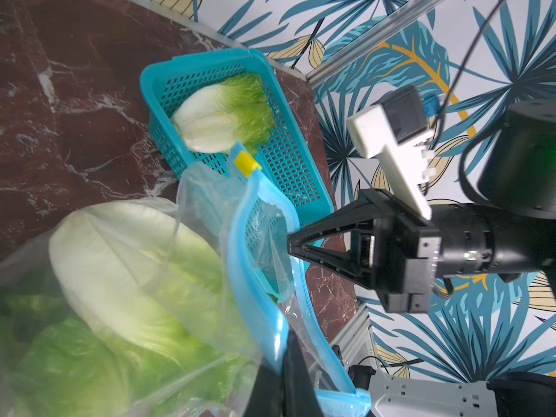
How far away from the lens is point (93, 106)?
0.321 m

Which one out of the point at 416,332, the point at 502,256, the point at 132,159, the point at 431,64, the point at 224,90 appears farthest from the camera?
the point at 416,332

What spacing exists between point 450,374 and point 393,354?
152 millimetres

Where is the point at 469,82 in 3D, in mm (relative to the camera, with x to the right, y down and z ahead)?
(456, -281, 545)

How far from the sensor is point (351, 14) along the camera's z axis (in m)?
0.583

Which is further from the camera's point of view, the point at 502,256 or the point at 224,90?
the point at 224,90

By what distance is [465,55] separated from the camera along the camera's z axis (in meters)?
0.546

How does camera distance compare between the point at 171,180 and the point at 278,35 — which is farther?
the point at 278,35

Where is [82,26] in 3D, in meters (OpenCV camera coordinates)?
(-0.271, -0.236, 0.326)

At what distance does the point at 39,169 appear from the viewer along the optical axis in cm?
27.2

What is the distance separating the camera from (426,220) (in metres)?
0.170

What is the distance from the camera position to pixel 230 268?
98mm

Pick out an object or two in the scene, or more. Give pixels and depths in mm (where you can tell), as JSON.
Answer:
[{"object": "teal basket", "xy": [201, 59], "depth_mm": 330}, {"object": "yellow slider", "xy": [246, 165]}]

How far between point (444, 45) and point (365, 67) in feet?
0.657

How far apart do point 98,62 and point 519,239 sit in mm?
514

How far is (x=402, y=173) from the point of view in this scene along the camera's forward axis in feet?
0.556

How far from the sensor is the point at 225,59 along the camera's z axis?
1.195ft

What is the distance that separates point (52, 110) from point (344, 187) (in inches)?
27.88
